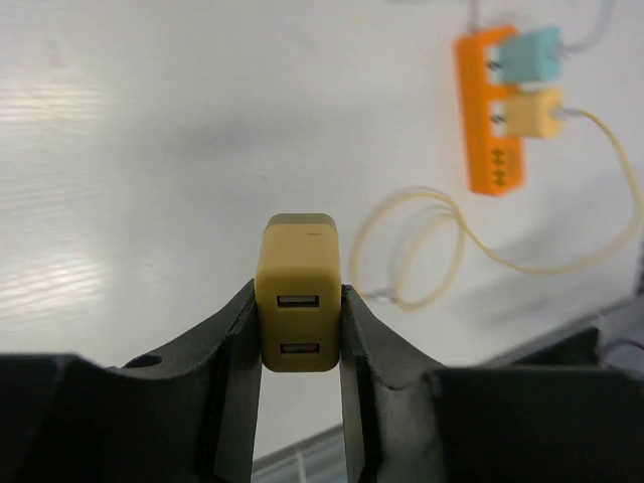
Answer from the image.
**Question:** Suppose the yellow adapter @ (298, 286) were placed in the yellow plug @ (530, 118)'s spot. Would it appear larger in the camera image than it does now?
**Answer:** No.

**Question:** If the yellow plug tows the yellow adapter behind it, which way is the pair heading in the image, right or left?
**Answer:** Right.

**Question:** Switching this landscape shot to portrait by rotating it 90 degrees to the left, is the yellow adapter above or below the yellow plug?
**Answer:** Below.

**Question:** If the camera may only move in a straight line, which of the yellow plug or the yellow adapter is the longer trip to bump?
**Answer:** The yellow plug.

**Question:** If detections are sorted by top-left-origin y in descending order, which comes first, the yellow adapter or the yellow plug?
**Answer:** The yellow adapter.

